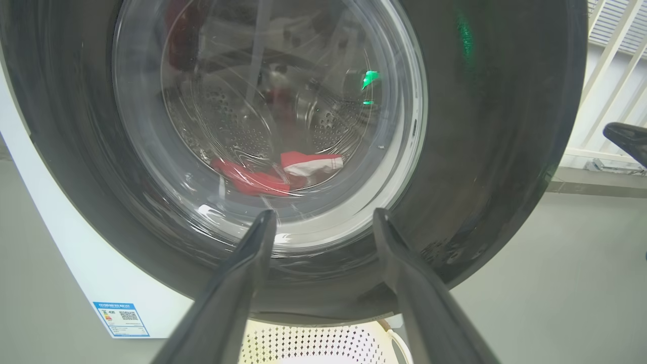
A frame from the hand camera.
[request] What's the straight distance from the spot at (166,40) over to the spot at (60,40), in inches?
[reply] 3.7
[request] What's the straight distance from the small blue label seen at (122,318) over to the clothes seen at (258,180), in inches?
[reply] 14.4
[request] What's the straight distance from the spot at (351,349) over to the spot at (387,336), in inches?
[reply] 4.4
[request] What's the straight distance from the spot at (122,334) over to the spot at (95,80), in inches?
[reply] 18.8
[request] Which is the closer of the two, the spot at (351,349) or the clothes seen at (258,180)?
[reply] clothes seen at (258,180)
